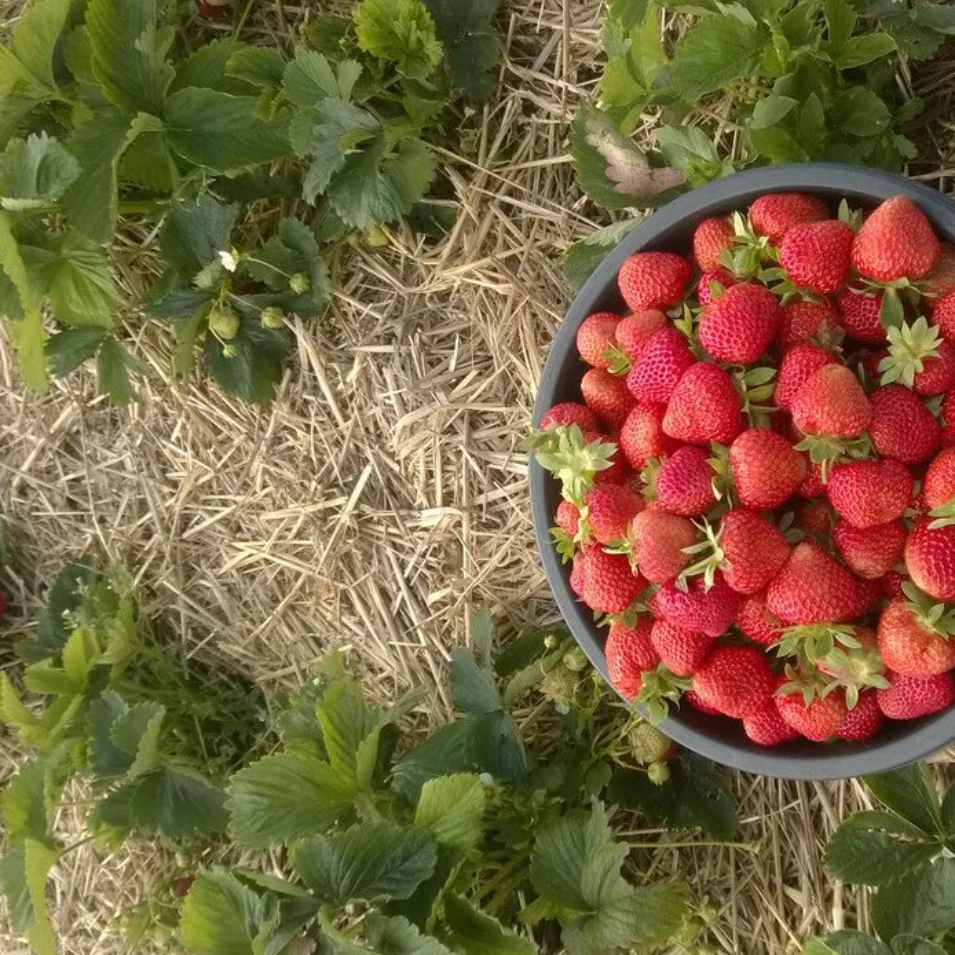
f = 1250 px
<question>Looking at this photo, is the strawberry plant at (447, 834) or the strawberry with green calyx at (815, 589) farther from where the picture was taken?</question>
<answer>strawberry plant</answer>
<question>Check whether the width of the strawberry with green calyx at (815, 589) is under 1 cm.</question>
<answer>No.</answer>
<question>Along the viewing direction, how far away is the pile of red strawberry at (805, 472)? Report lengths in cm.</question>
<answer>56.1</answer>
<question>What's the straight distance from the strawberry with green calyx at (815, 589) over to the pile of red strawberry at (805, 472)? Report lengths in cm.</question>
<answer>5.3</answer>
